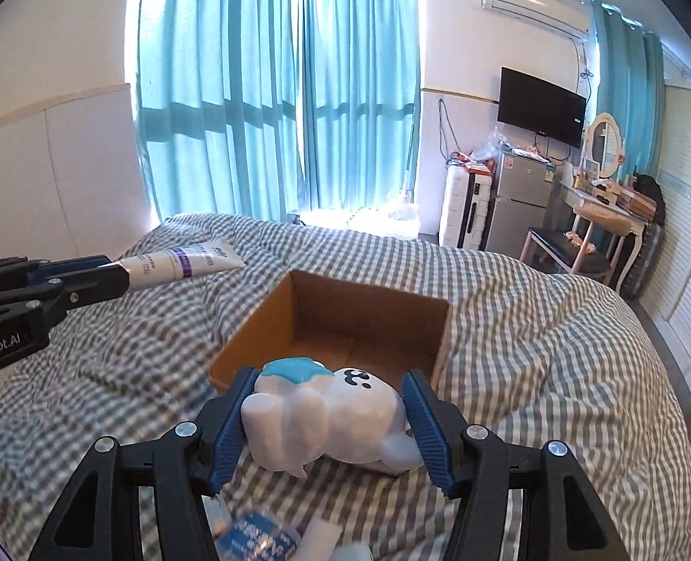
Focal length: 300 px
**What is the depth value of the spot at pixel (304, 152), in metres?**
2.219 metres

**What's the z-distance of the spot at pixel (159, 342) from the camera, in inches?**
13.9 inches

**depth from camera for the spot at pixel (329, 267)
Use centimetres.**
57.6 centimetres

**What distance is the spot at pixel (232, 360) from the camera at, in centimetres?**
30.7 centimetres

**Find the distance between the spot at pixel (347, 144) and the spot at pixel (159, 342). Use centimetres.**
219.6 centimetres

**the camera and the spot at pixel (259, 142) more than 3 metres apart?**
Nope

